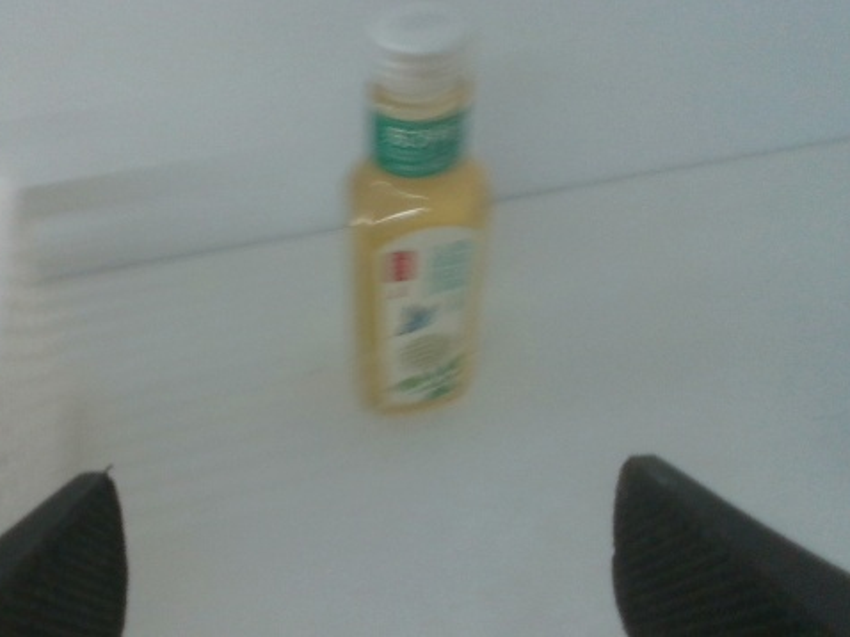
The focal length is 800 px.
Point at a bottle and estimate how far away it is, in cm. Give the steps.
Pixel: (420, 189)
Endpoints: (351, 208), (488, 208)
Size in pixels = 488 − 351 = 137 px
Real size ≈ 5.9 cm
Distance from the camera = focal length × real size / size in pixels = 800 × 5.9 / 137 = 34.5 cm
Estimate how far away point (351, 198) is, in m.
0.353
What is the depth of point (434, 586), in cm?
37.0
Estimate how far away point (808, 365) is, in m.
0.443
